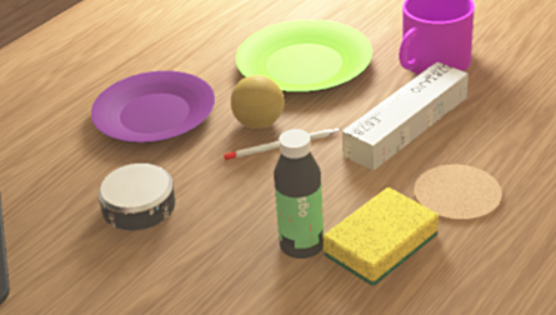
**quick check: the can @ (136, 196) or point (447, 24) closer to cam?**
the can @ (136, 196)

**How far away from the viewer does the plate @ (305, 54) sit in millimetres?**
1305 mm

**Say the depth of the box @ (404, 115). Answer in millimetres.**
1118 mm

**Hey, which is nearer the camera, point (339, 40) or point (390, 268)?**
point (390, 268)

**Give the depth of point (430, 75) relative to the camera. Answer in millimetres.**
1182 mm

**Is it more than 2000 mm from the camera to point (547, 209)?**
no

**At what distance from the camera does point (189, 291) appear in millimetres?**
962 mm

